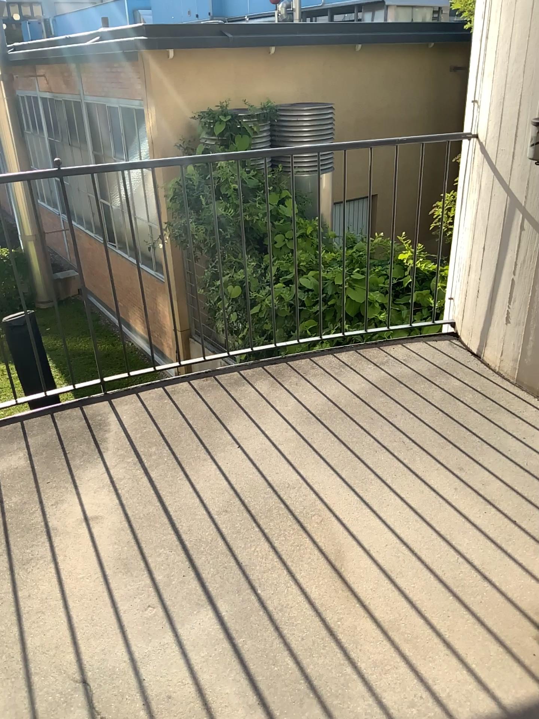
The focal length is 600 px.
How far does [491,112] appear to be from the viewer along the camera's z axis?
2.67 metres

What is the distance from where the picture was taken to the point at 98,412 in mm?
2678

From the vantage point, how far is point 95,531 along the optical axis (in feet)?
6.58

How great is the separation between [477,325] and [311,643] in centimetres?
194

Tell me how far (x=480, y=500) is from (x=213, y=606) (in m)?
1.00

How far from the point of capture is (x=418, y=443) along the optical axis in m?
2.41

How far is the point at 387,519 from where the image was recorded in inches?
80.0

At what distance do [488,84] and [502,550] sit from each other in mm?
2015

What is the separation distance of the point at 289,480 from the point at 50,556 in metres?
0.85

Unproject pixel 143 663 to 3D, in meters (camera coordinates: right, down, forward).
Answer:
(-0.33, 0.80, 1.56)

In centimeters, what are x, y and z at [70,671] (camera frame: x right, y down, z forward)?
(-52, 81, 155)

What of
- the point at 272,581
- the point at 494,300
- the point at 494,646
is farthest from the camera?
the point at 494,300

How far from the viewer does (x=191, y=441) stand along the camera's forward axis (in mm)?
2479

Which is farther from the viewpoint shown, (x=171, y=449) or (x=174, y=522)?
(x=171, y=449)

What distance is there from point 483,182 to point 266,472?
5.63ft

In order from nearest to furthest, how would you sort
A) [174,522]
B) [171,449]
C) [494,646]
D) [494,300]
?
[494,646]
[174,522]
[171,449]
[494,300]

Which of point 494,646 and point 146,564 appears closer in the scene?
point 494,646

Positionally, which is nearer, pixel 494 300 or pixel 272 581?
pixel 272 581

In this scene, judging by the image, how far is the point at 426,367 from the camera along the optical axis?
9.69 ft

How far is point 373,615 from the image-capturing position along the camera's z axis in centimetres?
168

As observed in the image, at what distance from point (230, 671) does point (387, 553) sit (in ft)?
2.05

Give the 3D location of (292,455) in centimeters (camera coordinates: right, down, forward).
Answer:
(8, 39, 237)

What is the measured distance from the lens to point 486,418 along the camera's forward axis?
8.32ft
